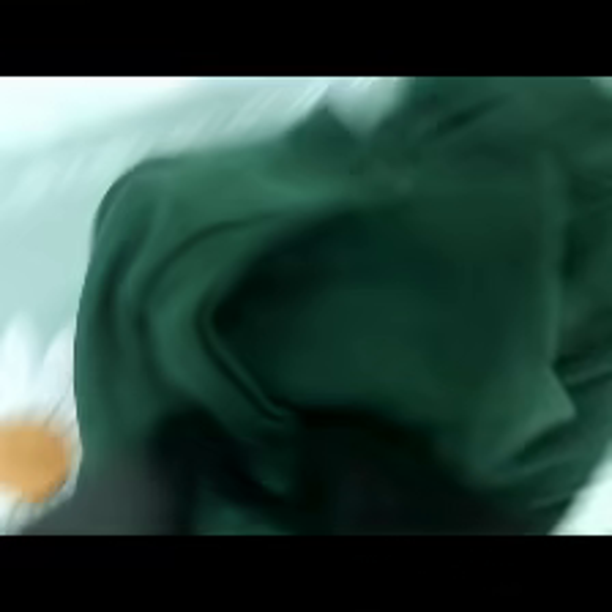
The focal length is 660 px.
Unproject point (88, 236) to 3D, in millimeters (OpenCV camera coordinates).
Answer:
(-82, -34, 274)

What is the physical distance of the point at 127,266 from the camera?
277mm

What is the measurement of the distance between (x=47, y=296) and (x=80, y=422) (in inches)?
2.12

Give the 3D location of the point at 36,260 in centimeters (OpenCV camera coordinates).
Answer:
(-10.1, -2.3, 26.8)

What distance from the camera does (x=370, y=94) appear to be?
308 mm

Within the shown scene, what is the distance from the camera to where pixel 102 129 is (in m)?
0.274

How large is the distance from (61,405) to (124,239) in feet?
0.244

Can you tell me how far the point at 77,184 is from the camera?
273mm

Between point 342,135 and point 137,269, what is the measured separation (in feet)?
0.373

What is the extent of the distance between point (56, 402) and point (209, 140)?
13.0cm

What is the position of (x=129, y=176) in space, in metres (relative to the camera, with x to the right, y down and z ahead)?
(-0.066, -0.060, 0.278)

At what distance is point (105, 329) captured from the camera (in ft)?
0.901

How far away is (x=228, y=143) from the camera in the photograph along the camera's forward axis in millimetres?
290

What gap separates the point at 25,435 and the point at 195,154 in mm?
138

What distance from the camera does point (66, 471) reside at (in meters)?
0.274

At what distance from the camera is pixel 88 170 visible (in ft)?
0.899

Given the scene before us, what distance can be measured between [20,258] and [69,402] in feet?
0.206

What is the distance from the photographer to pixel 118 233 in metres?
0.276
